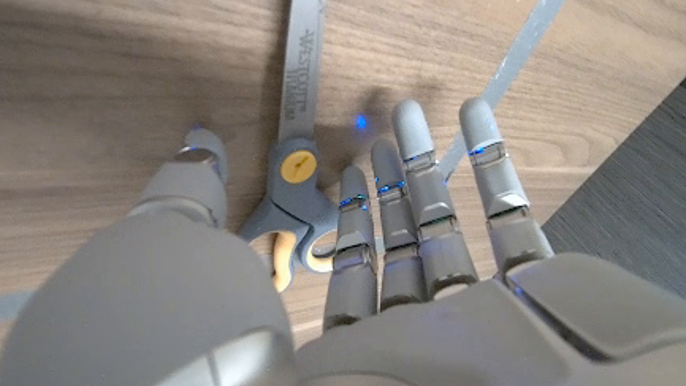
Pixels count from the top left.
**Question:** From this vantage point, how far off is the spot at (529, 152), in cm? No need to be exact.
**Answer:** That's 26 cm.

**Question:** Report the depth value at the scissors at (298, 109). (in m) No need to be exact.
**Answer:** About 0.14 m.

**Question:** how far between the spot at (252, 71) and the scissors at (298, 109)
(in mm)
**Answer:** It comes to 21 mm.

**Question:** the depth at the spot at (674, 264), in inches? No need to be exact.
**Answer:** Depth: 45 in.

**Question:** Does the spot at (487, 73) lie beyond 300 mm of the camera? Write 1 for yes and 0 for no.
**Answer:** 0

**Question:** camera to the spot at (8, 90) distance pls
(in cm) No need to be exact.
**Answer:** It's 10 cm away.

